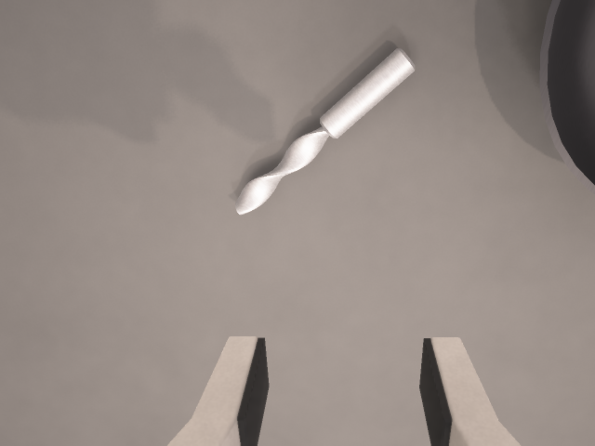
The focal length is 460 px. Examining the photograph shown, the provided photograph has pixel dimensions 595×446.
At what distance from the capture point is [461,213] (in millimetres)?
238

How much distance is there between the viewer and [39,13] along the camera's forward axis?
0.220 m

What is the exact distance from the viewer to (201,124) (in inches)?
9.17

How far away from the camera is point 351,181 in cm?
23.7

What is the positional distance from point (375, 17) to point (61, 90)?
0.504 feet

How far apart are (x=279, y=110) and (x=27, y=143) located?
12.9cm

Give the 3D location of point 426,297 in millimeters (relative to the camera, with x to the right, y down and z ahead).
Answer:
(74, 43, 259)

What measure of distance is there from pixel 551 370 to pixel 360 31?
0.742 feet

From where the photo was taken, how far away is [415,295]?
0.849ft

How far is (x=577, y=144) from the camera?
198mm

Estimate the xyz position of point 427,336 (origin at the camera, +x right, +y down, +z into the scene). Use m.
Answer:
(0.077, 0.068, 0.269)

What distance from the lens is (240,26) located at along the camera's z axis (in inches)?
8.42

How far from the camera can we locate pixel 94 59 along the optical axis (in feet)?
0.741

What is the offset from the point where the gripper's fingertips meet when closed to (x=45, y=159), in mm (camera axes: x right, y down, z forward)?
(-142, -72, 117)

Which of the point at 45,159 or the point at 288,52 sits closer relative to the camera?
the point at 288,52

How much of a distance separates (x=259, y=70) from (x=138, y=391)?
214 millimetres

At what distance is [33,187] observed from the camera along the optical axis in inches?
9.98

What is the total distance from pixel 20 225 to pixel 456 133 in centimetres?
23.6

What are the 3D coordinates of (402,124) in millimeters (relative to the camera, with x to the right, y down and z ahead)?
(51, -49, 224)

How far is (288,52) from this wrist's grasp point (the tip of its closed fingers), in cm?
14.8

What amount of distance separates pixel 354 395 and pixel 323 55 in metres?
0.203
